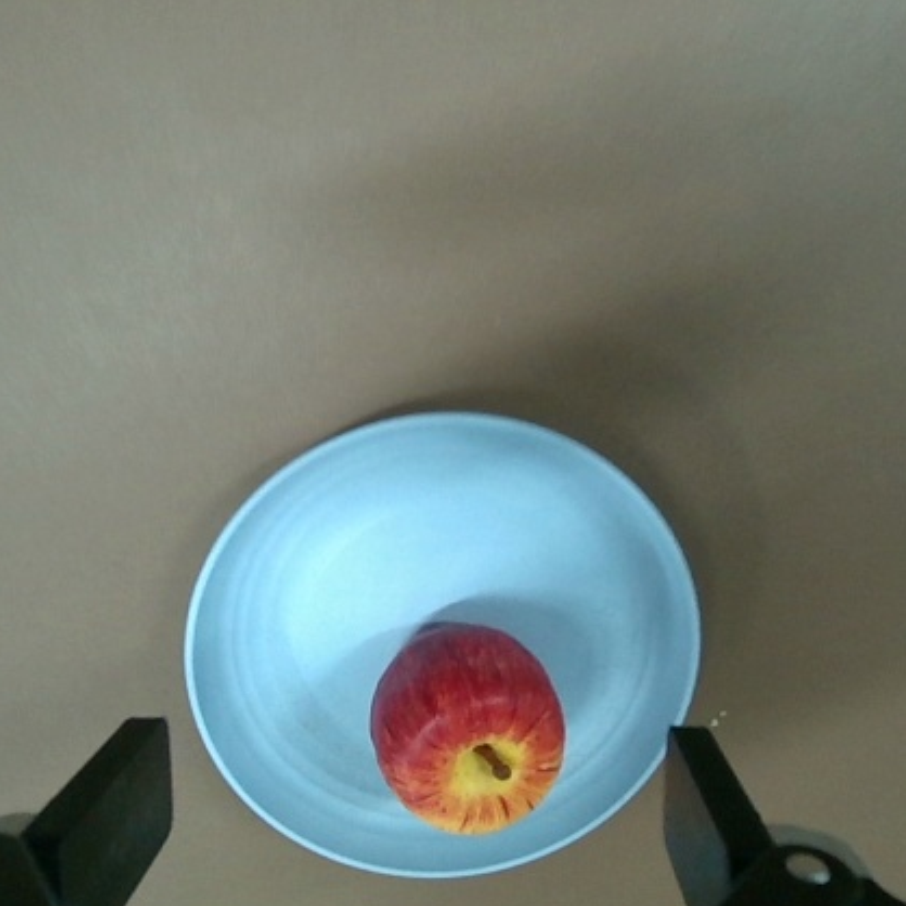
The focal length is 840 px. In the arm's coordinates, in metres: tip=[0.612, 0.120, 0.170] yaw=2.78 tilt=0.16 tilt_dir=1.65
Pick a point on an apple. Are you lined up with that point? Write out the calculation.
Apple: at (469, 731)
Spot straight below the gripper: (417, 520)
Gap right in the image ≈ 0.015 m
Gap up in the image ≈ -0.060 m
Image right, in the arm's axes = (cos(yaw), sin(yaw)) = (cos(2.78), sin(2.78)) = (-0.935, 0.354)
Image up, in the arm's axes = (-sin(yaw), cos(yaw)) = (-0.354, -0.935)
Move = gap right · image right + gap up · image up = 0.015 · (-0.935, 0.354) + (-0.060) · (-0.354, -0.935) = (0.007, 0.061) m
New position = tip + move = (0.612, 0.120) + (0.007, 0.061) = (0.619, 0.181) m
Distance to move = √(0.007² + 0.061²) = 0.061 m
Lined up (within 0.02 m)? 0.061 ≥ 0.02, so no
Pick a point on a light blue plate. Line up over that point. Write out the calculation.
Light blue plate: at (410, 523)
Spot straight below the gripper: (417, 520)
Gap right in the image ≈ -0.003 m
Gap up in the image ≈ -0.001 m
Image right, in the arm's axes = (cos(yaw), sin(yaw)) = (cos(2.78), sin(2.78)) = (-0.935, 0.354)
Image up, in the arm's axes = (-sin(yaw), cos(yaw)) = (-0.354, -0.935)
Move = gap right · image right + gap up · image up = -0.003 · (-0.935, 0.354) + (-0.001) · (-0.354, -0.935) = (0.003, 0.000) m
New position = tip + move = (0.612, 0.120) + (0.003, 0.000) = (0.615, 0.120) m
Distance to move = √(0.003² + 0.000²) = 0.003 m
Already lined up (within 0.02 m)? 0.003 < 0.02, so yes
